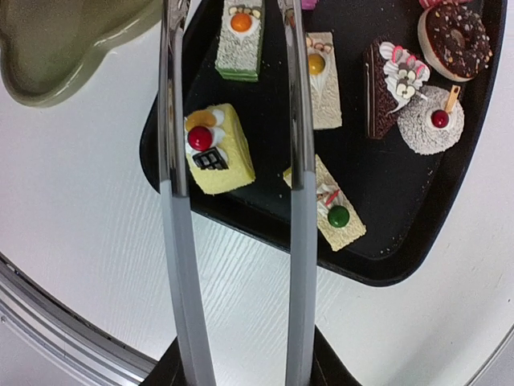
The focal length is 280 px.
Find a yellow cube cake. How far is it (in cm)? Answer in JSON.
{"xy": [221, 157], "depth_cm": 16.0}
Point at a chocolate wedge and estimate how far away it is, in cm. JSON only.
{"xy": [394, 88], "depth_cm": 15.9}
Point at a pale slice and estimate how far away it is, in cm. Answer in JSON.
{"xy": [328, 88], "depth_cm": 16.4}
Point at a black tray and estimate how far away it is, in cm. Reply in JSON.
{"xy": [385, 270], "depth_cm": 20.4}
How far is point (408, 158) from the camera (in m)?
0.20
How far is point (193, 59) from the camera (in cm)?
18.9
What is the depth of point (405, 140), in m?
0.19
